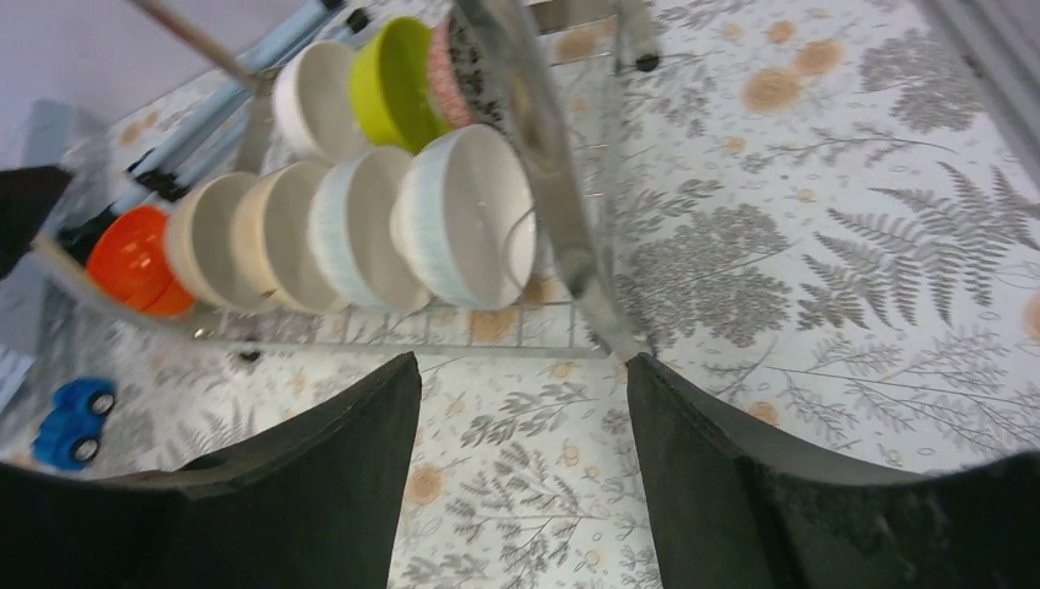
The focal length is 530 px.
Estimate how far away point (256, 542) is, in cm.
6.1
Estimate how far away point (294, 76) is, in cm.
39.3
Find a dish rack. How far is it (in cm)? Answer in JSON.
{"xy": [564, 322], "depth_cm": 40.9}
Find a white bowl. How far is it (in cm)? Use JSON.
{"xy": [464, 217], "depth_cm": 31.9}
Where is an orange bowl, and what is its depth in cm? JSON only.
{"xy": [128, 270], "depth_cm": 53.1}
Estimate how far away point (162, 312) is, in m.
0.522
